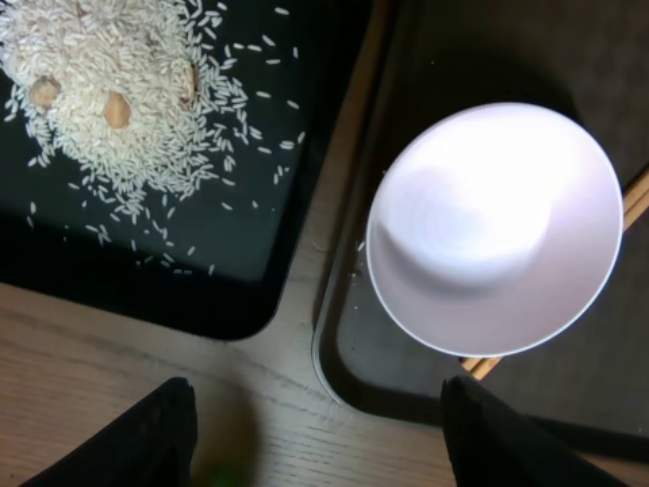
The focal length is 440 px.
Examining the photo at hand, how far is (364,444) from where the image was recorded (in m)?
0.287

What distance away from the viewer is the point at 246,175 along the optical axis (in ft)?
0.766

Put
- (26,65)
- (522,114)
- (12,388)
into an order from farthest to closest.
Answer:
(12,388) > (26,65) > (522,114)

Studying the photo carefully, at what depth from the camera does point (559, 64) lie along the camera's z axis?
0.750 feet

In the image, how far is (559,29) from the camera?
0.224 metres

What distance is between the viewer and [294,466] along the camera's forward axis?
0.948 feet

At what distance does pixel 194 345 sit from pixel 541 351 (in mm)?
212

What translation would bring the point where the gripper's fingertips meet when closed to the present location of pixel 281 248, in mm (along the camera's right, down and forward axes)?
(-21, -31, 146)

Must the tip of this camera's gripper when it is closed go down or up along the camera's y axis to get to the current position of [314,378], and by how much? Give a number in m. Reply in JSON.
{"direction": "down", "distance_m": 0.049}

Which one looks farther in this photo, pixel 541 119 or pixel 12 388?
pixel 12 388

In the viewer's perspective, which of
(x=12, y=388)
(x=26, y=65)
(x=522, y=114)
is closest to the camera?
(x=522, y=114)

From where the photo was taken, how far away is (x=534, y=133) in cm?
19.9

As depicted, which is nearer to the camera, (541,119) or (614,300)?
(541,119)

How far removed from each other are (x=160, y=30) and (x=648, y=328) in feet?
1.070

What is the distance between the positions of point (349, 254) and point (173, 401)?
0.560 feet

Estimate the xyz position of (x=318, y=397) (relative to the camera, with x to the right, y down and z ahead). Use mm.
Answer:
(-4, 97, 276)

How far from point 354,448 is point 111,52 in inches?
10.67

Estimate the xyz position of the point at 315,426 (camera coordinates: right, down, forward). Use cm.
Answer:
(-0.6, 11.8, 28.2)

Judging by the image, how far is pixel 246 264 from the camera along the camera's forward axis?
0.246m

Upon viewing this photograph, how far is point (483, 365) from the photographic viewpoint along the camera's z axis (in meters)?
0.270

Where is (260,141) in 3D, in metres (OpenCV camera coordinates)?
(-0.034, -0.053, 0.230)

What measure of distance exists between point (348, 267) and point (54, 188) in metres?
0.164

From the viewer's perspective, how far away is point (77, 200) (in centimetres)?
23.2

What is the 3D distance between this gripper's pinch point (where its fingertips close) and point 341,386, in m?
0.178

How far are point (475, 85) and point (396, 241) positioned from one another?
91 millimetres

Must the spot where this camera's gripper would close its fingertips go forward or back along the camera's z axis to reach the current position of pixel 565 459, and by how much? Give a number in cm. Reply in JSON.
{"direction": "back", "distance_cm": 3.5}

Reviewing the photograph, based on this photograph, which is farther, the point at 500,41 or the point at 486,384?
the point at 486,384
